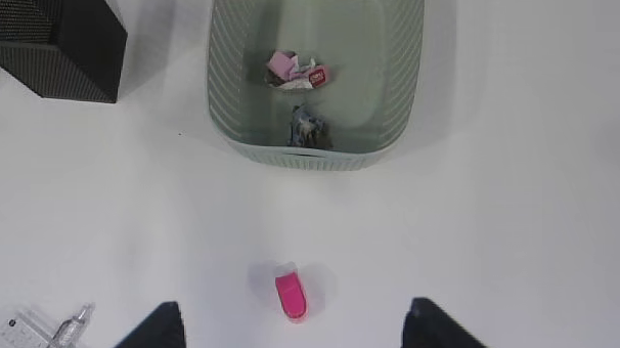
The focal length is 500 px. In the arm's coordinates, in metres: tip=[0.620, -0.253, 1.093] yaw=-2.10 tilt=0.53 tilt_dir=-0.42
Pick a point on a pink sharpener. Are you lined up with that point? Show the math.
Pink sharpener: at (289, 285)
Going straight down, the gripper lands at: (306, 273)
Error right in the image ≈ -0.012 m
Error up in the image ≈ -0.008 m
Image right, in the arm's axes = (cos(yaw), sin(yaw)) = (cos(-2.10), sin(-2.10)) = (-0.505, -0.863)
Image up, in the arm's axes = (-sin(yaw), cos(yaw)) = (0.863, -0.505)
Move = error right × image right + error up × image up = -0.012 × (-0.505, -0.863) + (-0.008) × (0.863, -0.505) = (-0.001, 0.014) m
Goal = tip + move = (0.620, -0.253) + (-0.001, 0.014) = (0.619, -0.239) m
Distance to move = √((-0.001)² + 0.014²) = 0.014 m
Lined up (within 0.02 m)? 0.014 < 0.02, so yes
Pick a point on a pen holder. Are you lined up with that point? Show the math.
Pen holder: at (78, 31)
Going straight down, the gripper lands at: (306, 273)
Error right in the image ≈ -0.169 m
Error up in the image ≈ 0.186 m
Image right, in the arm's axes = (cos(yaw), sin(yaw)) = (cos(-2.10), sin(-2.10)) = (-0.505, -0.863)
Image up, in the arm's axes = (-sin(yaw), cos(yaw)) = (0.863, -0.505)
Move = error right × image right + error up × image up = -0.169 × (-0.505, -0.863) + 0.186 × (0.863, -0.505) = (0.246, 0.052) m
Goal = tip + move = (0.620, -0.253) + (0.246, 0.052) = (0.866, -0.201) m
Distance to move = √(0.246² + 0.052²) = 0.251 m
Lined up (within 0.02 m)? 0.251 ≥ 0.02, so no
